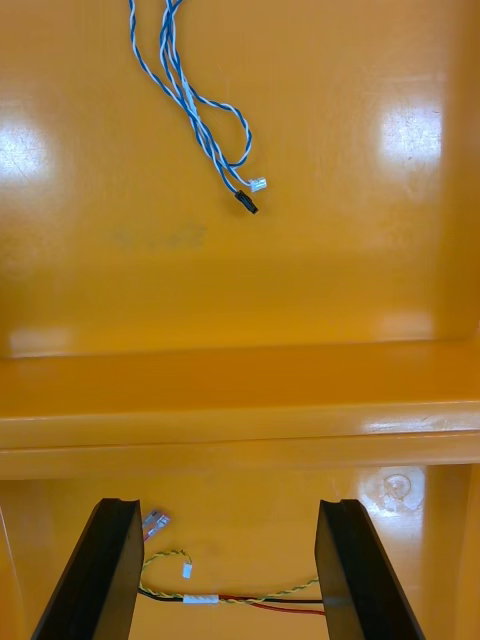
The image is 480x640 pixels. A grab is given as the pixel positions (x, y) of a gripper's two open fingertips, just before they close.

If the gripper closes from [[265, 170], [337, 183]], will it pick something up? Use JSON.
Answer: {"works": false, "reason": "misses"}

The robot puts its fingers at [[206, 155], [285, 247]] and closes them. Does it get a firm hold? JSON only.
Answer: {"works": true}

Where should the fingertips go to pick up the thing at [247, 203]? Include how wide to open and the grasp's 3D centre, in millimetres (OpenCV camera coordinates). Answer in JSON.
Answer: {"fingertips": [[228, 220], [265, 183]], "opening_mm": 26, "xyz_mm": [8, -61, 204]}

